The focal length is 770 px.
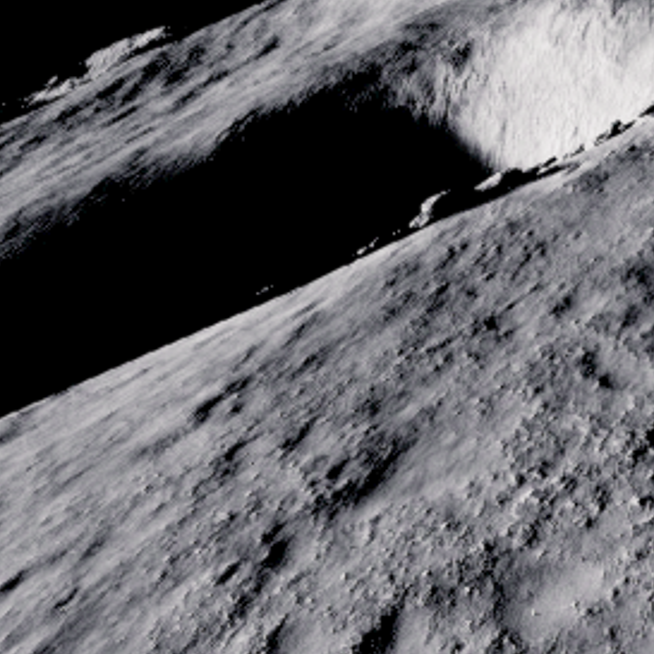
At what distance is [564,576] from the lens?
609 cm

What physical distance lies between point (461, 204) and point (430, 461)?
11.5 m

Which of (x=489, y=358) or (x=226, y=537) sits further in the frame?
(x=489, y=358)

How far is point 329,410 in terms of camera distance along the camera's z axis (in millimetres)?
10583

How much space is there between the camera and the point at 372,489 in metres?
8.40

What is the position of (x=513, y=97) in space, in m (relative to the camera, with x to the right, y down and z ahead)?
(19.75, -23.42, 81.09)

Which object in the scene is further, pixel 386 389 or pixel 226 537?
pixel 386 389

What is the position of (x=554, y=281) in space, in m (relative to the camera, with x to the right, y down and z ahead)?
(3.43, -0.63, 11.33)

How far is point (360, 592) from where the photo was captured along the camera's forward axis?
6.97 meters

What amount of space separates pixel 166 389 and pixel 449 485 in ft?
24.5

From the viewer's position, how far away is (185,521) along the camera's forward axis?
9.52m

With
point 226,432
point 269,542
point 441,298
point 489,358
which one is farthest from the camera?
point 441,298

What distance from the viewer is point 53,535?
1069 cm

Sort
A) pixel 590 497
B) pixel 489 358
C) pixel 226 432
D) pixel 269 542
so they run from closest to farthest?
1. pixel 590 497
2. pixel 269 542
3. pixel 489 358
4. pixel 226 432

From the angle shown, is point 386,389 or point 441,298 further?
point 441,298

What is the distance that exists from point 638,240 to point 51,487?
32.2ft

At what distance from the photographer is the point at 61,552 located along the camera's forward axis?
33.3 feet

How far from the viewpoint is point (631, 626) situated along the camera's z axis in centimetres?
538

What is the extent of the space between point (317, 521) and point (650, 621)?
3.88m

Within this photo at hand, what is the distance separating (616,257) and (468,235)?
4148 millimetres

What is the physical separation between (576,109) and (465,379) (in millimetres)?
70270

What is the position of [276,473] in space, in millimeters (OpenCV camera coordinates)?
(-605, 1896, 9645)

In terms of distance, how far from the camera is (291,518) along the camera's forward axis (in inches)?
337
